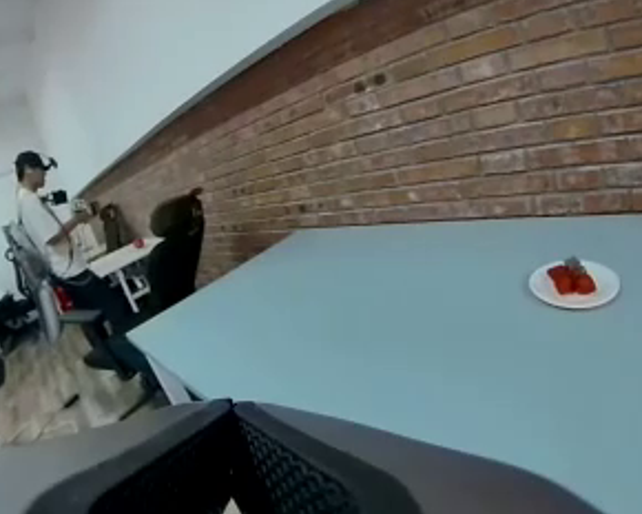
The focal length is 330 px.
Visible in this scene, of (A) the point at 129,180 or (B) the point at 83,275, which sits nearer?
(B) the point at 83,275

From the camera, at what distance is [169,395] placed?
2.956 feet

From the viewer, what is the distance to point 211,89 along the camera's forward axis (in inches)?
47.73

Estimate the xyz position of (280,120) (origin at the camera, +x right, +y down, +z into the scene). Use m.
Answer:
(-0.138, -0.508, 1.184)

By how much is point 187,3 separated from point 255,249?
1120mm

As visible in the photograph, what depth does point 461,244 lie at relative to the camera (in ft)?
2.742

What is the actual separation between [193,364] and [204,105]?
1202 millimetres

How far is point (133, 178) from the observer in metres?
2.182

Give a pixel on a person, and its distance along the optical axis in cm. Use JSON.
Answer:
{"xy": [45, 224], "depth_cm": 157.4}

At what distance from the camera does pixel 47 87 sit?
91.04 inches

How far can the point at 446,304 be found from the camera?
641mm

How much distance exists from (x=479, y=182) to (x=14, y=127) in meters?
4.457

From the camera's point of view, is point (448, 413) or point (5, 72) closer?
point (448, 413)

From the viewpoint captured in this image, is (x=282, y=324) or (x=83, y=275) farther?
(x=83, y=275)

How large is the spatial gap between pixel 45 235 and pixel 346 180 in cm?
177.3

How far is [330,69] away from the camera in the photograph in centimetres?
97.4

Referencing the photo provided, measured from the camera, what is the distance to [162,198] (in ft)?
6.646

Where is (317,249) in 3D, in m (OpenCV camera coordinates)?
(-0.010, -0.025, 1.096)
